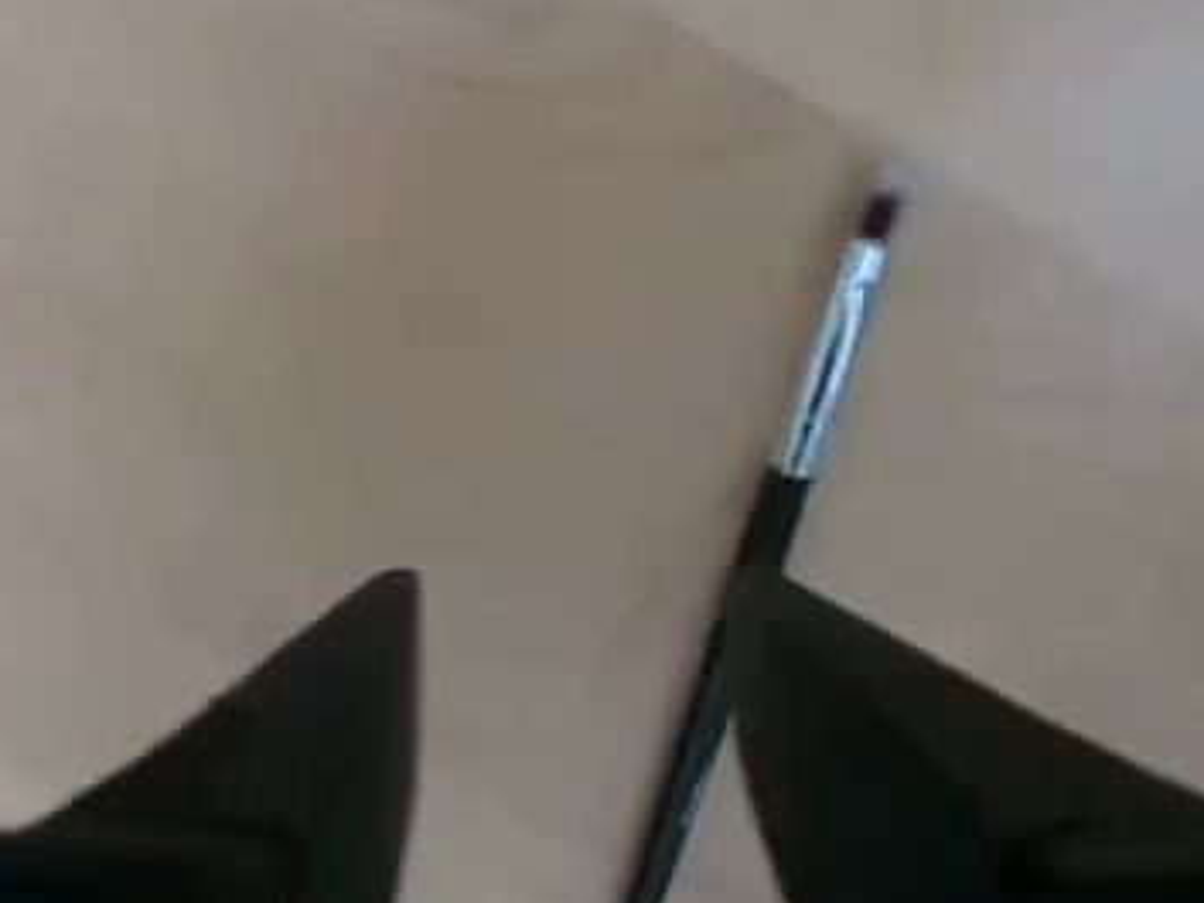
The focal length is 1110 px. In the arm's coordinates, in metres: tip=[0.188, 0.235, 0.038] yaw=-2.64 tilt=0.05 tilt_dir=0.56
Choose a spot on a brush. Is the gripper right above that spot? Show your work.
Brush: at (823, 400)
Where the gripper would land: (554, 443)
Error right in the image ~ 0.036 m
Error up in the image ~ 0.007 m
Image right, in the arm's axes = (cos(yaw), sin(yaw)) = (cos(-2.64), sin(-2.64)) = (-0.877, -0.481)
Image up, in the arm's axes = (-sin(yaw), cos(yaw)) = (0.481, -0.877)
Move = error right * image right + error up * image up = 0.036 * (-0.877, -0.481) + 0.007 * (0.481, -0.877) = (-0.028, -0.023) m
Target = tip + move = (0.188, 0.235) + (-0.028, -0.023) = (0.160, 0.212) m
Length of the move = sqrt((-0.028)**2 + (-0.023)**2) = 0.036 m
Lined up (within 0.02 m)? 0.036 >= 0.02, so no
